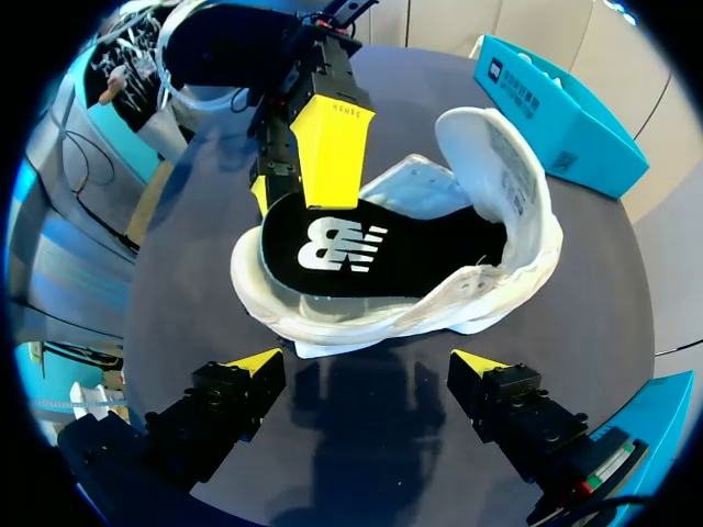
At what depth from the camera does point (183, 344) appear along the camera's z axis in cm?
19.3

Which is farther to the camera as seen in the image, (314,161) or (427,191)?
(427,191)

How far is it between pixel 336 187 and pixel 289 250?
44mm

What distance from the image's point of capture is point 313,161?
77 mm

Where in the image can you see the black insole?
(417, 257)

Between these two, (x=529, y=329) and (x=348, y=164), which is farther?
(x=529, y=329)

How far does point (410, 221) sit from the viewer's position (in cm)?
15.2

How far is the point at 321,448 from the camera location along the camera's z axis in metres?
0.162

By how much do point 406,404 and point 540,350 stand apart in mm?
155

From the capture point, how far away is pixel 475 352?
0.624 feet

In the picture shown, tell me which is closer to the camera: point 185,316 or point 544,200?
point 544,200

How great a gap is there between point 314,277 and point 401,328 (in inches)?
2.09

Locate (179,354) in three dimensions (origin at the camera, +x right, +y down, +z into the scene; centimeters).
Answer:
(-21.7, 9.7, 18.8)

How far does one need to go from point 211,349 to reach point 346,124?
9.42 inches

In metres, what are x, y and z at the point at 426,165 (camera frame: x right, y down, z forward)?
(0.034, -0.060, 0.120)

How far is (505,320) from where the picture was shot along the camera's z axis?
0.654 feet

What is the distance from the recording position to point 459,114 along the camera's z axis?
0.081 meters

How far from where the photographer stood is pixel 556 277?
0.697 ft
